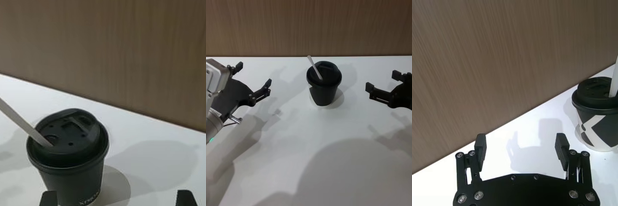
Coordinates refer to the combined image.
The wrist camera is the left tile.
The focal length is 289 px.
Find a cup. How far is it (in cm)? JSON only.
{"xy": [70, 162], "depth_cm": 28.2}
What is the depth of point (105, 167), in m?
0.403
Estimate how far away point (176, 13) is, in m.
0.361
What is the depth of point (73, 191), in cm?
30.5
